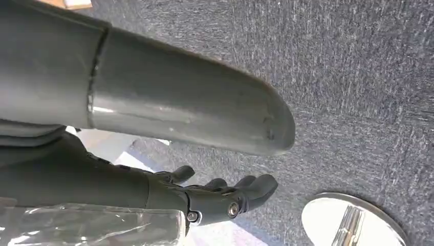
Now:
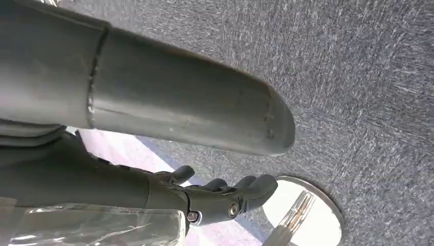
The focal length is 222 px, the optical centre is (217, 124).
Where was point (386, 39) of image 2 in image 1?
[413, 27]
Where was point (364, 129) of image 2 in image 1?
[409, 126]
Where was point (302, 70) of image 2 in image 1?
[324, 77]
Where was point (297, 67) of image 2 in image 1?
[318, 74]
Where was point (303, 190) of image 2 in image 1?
[348, 205]
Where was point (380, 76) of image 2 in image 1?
[415, 66]
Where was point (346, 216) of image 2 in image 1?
[409, 231]
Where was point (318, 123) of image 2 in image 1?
[352, 129]
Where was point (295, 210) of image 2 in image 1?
[344, 230]
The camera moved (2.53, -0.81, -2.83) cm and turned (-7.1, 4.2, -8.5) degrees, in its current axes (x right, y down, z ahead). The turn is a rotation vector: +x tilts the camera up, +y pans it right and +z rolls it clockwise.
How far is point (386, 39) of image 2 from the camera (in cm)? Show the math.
Same point in image 1: (413, 27)
Lens distortion: small
Corrected for the turn = (413, 27) rotated by (7.1, -4.2, 8.5) degrees = (409, 29)
Shift in x = 409 - 386 = 23 px
Pixels from centre = 409 - 217 = 192 px
Depth = (focal length * move right - pixels from centre * move ahead) / shift = (222 * 2.53 - 192 * (-2.83)) / 23 = (561.66 - (-543.36)) / 23 = 1105.02 / 23 = 48.0 cm
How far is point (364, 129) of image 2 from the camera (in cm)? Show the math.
Same point in image 1: (409, 126)
Lens distortion: small
Corrected for the turn = (409, 126) rotated by (7.1, -4.2, 8.5) degrees = (382, 125)
Shift in x = 382 - 364 = 18 px
Pixels from centre = 382 - 217 = 165 px
Depth = (focal length * move right - pixels from centre * move ahead) / shift = (222 * 2.53 - 165 * (-2.83)) / 18 = (561.66 - (-466.95)) / 18 = 1028.61 / 18 = 57.1 cm
